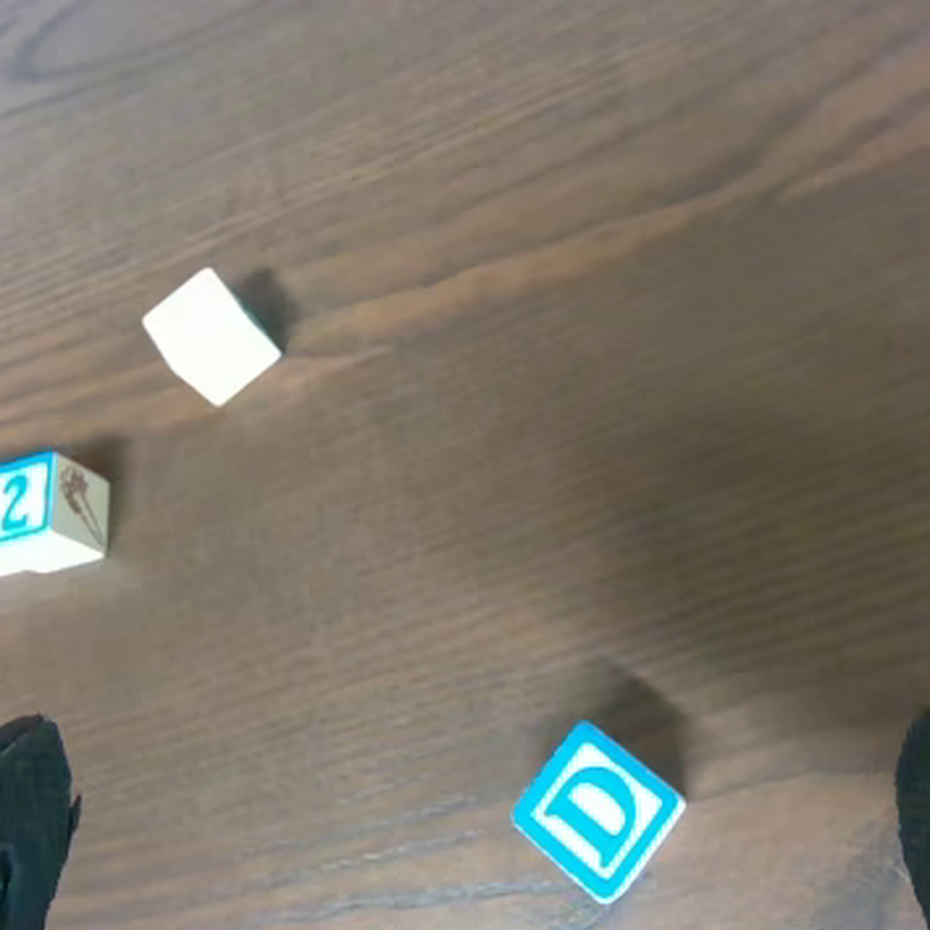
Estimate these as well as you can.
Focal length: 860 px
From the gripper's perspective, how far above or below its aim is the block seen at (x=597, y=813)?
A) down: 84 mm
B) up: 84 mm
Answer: A) down: 84 mm
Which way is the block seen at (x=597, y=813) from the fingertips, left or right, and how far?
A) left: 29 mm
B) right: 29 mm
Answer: B) right: 29 mm
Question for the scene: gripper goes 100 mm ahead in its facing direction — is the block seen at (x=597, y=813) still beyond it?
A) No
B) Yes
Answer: A) No
